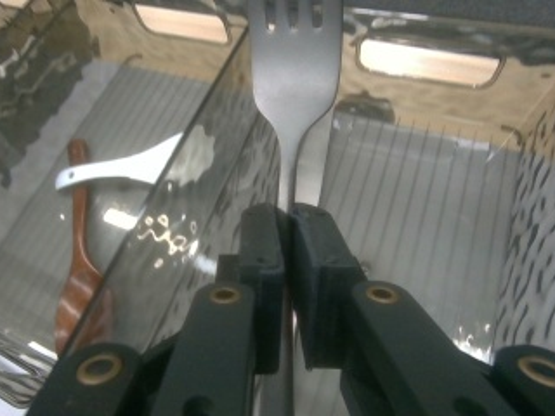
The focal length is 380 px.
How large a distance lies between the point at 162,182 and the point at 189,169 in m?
0.027

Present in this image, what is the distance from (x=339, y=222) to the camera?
252 mm

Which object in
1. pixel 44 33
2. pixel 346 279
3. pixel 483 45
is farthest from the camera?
pixel 44 33

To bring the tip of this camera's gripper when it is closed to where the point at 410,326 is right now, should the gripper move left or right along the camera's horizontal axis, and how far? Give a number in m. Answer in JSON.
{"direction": "right", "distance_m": 0.020}

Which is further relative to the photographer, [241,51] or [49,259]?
[49,259]

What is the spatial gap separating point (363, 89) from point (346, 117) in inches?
0.89

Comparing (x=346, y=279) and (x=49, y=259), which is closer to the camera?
(x=346, y=279)

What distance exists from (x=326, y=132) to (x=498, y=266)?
0.457ft

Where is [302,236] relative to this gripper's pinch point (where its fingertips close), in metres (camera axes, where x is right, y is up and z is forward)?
(0.005, 0.001, -0.031)

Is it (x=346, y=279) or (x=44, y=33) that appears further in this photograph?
(x=44, y=33)

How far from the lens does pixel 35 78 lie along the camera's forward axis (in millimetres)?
285

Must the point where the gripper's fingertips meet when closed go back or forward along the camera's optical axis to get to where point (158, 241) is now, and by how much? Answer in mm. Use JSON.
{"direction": "forward", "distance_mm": 94}

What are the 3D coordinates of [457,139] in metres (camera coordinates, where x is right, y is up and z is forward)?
(0.123, 0.047, 0.269)

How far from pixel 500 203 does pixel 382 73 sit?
113 millimetres

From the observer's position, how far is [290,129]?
8.6cm

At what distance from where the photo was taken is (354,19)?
9.15 inches

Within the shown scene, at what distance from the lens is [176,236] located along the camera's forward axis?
0.732ft

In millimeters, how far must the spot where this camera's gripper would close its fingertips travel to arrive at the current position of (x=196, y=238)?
147

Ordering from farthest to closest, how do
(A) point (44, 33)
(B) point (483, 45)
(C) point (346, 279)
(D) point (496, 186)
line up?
(A) point (44, 33) > (D) point (496, 186) > (B) point (483, 45) > (C) point (346, 279)

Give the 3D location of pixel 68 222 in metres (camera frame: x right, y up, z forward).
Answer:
(-0.159, -0.011, 0.274)

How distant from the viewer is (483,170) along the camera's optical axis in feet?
0.846

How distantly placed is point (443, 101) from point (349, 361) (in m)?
0.238

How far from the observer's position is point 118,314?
7.42 inches

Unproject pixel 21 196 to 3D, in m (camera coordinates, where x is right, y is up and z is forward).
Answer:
(-0.200, 0.009, 0.279)

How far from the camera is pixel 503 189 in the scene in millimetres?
251

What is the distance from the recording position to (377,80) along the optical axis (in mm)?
268

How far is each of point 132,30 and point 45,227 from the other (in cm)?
18.0
